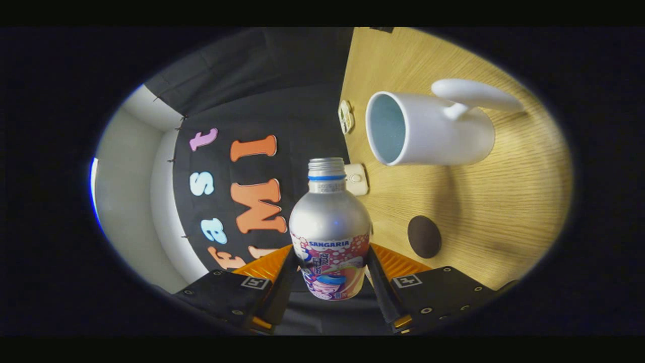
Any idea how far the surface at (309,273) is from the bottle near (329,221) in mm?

I'd say 55 millimetres.

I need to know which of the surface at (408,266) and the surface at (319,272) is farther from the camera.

The more distant is the surface at (319,272).

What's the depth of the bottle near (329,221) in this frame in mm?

It's 96 millimetres away.

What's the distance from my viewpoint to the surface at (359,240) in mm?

It's roughly 101 millimetres from the lens.

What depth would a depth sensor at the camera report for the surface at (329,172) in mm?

Somewhere near 104 millimetres.

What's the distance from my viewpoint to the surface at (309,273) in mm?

About 110 millimetres from the camera.

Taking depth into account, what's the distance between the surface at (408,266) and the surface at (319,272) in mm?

It's about 62 millimetres.

